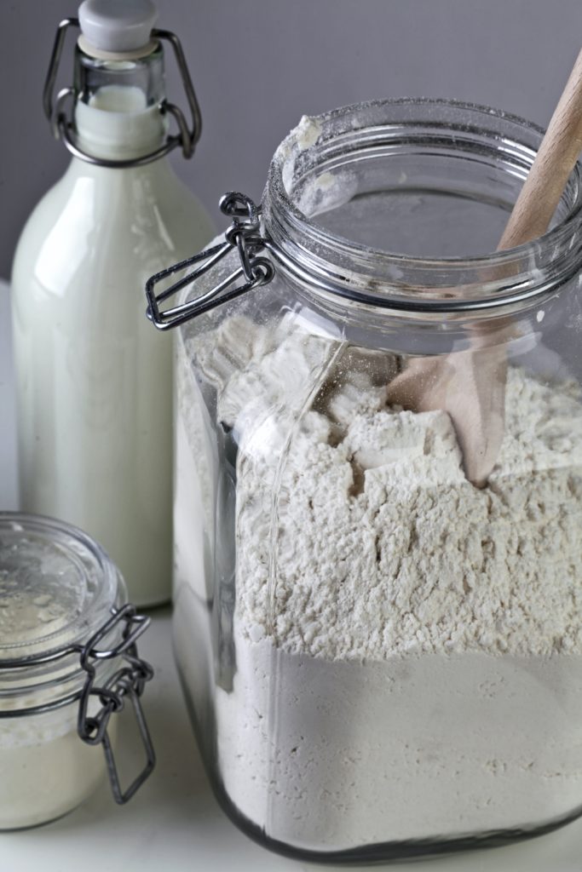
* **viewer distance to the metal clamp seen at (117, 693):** 71.1 centimeters
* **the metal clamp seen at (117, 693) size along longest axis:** 7.0 centimeters
